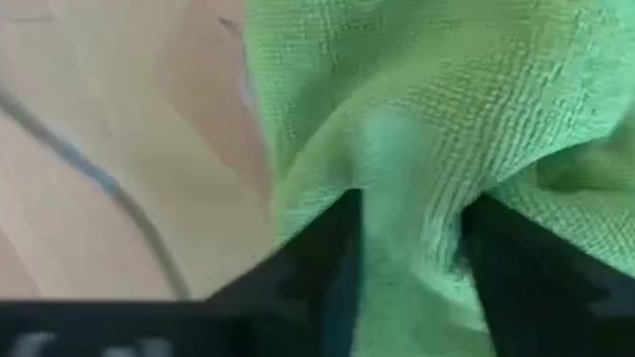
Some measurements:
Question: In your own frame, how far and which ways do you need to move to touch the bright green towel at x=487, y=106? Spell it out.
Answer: Right by one centimetre, up by three centimetres, back by zero centimetres

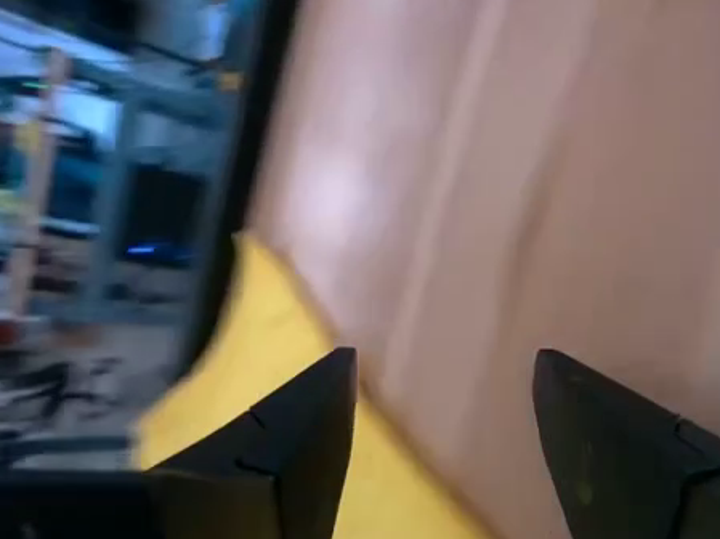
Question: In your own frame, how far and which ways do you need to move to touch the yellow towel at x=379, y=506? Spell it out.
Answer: Left by two centimetres, down by seven centimetres, forward by four centimetres

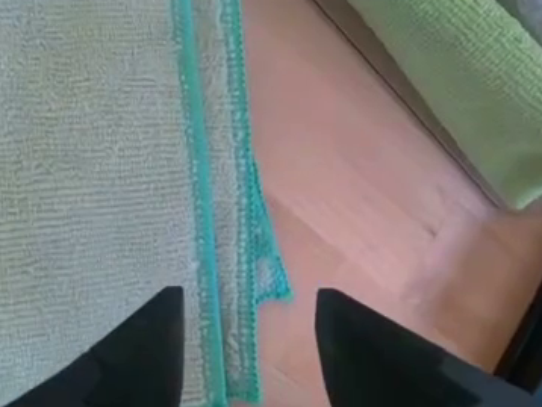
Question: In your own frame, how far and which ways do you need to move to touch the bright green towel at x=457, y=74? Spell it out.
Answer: Right by seven centimetres, up by five centimetres, forward by eight centimetres

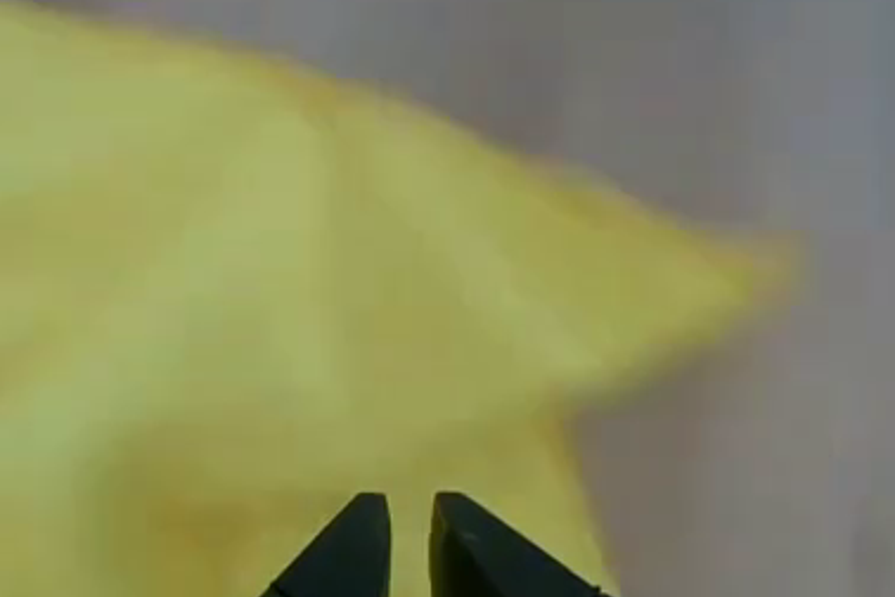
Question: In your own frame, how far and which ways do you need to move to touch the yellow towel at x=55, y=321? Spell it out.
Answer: Left by nine centimetres, up by zero centimetres, forward by eleven centimetres

